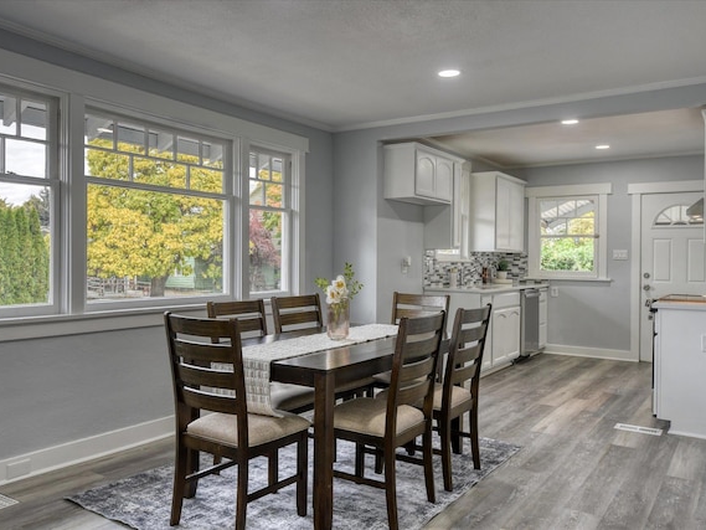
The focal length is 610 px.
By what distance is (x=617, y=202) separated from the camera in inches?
291

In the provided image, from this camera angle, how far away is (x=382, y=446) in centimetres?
269

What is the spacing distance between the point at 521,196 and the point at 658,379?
371 cm

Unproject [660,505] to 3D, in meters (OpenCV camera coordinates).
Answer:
(1.52, 1.19, 3.03)

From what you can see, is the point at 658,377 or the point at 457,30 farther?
the point at 658,377

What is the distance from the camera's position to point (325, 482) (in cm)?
253

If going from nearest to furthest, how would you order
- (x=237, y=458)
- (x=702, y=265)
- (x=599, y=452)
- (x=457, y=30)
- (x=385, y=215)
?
(x=237, y=458), (x=457, y=30), (x=599, y=452), (x=385, y=215), (x=702, y=265)

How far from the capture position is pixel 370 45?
11.3 ft

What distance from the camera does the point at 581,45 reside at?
3426 mm

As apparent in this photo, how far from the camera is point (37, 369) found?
11.0 ft

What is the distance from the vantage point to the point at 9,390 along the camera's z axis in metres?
3.22

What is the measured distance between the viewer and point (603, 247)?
7475 mm

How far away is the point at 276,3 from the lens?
287cm

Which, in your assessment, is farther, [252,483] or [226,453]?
[252,483]

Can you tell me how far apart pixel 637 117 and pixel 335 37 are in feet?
10.2

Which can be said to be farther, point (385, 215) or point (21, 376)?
point (385, 215)

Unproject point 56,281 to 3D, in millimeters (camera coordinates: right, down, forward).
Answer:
(-1726, 94, 3498)

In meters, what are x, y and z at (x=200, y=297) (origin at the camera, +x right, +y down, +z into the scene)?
(-1.13, 0.24, 4.46)

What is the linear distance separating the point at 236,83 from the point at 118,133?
880mm

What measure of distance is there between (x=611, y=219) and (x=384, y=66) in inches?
185

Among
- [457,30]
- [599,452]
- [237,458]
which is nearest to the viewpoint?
[237,458]

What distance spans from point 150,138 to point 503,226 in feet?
14.4

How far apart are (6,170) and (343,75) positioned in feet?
6.92
